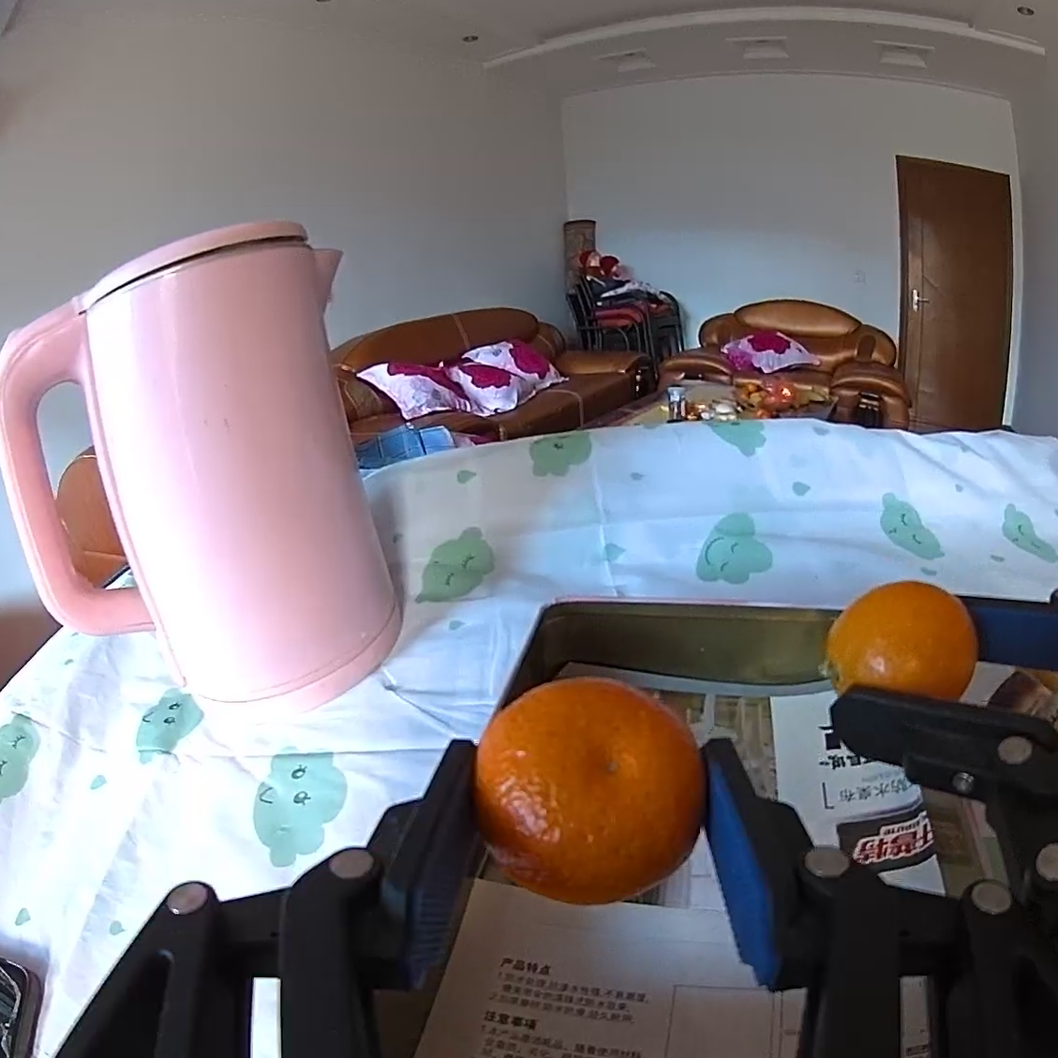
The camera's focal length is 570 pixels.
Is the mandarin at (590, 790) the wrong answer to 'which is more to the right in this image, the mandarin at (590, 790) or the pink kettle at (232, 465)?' no
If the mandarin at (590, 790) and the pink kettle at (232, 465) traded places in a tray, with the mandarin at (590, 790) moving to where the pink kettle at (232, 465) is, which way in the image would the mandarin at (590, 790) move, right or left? left
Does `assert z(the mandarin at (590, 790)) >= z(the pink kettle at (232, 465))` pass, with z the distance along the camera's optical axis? no
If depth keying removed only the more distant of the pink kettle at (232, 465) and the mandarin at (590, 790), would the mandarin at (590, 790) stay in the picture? yes
